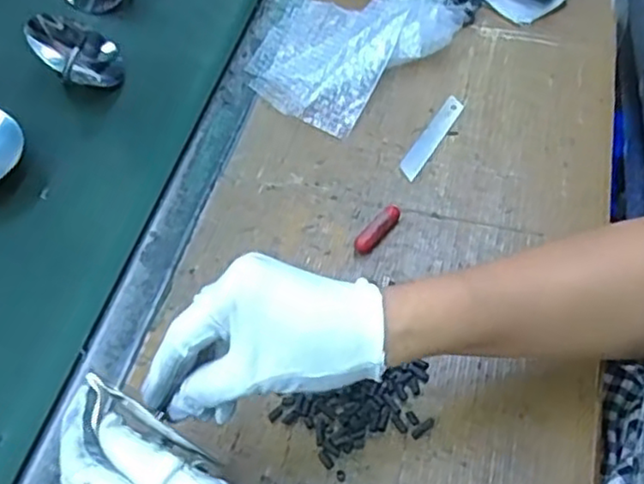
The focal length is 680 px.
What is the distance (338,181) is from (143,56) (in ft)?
0.787

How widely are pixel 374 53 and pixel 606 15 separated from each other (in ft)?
0.846

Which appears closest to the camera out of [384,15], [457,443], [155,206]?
[457,443]

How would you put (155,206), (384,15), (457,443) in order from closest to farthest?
(457,443) < (155,206) < (384,15)

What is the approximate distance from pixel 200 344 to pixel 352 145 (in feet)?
0.950

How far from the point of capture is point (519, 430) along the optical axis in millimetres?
427

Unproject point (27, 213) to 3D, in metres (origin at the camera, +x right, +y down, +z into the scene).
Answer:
(-0.228, -0.021, 0.549)

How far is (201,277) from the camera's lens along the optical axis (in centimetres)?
51.1

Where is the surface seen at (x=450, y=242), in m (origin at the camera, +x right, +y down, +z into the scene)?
(0.100, 0.001, 0.516)

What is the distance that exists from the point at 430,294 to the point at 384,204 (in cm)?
19.7

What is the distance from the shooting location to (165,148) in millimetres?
593

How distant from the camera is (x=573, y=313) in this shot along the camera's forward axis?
1.184ft

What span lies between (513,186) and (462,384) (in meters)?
0.181

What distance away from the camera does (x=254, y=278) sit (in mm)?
340

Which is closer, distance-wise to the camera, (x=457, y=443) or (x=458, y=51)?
(x=457, y=443)

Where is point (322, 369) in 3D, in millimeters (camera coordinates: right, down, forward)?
(1, 63, 334)

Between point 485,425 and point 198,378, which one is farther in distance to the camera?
point 485,425

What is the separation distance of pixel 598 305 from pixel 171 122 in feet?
1.322

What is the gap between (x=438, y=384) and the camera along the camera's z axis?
44.9 cm

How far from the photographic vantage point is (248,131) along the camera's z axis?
1.951 feet

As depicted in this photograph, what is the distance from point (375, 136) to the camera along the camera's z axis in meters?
0.588

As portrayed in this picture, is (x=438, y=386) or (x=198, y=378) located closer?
(x=198, y=378)

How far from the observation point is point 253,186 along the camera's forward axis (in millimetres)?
559
